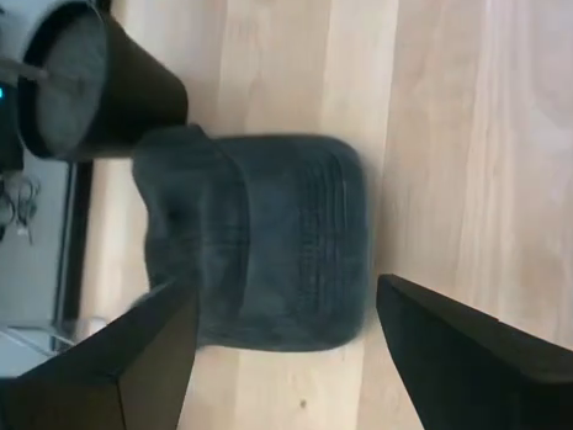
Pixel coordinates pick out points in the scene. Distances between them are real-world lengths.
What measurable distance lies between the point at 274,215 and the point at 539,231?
142mm

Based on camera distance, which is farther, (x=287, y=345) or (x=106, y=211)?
(x=106, y=211)

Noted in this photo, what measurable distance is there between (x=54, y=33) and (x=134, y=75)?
0.268 ft

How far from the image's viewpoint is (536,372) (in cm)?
6.0

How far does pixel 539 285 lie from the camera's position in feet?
0.705

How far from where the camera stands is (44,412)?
0.039 m

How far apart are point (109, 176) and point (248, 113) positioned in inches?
6.97

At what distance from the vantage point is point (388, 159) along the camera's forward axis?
0.256 metres

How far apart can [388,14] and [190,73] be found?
0.171 m

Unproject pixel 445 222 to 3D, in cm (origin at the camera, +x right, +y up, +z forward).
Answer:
(9.0, -0.4, 23.8)

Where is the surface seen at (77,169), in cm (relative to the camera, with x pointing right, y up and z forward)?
(-22.6, 4.9, 40.9)

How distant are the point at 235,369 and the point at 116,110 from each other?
0.698ft

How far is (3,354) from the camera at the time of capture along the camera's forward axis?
2082mm

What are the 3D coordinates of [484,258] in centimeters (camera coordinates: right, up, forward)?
(10.7, -2.3, 22.7)

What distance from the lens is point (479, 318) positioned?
0.080m

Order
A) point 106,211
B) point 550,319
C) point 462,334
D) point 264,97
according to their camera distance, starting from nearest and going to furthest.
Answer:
point 462,334 → point 550,319 → point 264,97 → point 106,211

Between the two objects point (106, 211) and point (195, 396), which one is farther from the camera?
point (106, 211)

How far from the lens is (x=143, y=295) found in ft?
1.178

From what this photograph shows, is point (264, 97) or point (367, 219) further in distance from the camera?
point (264, 97)

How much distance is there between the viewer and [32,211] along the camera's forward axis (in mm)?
1973

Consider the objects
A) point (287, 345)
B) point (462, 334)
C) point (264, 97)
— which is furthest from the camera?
point (264, 97)

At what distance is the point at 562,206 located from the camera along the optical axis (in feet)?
0.696

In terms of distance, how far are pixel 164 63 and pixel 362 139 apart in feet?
0.689
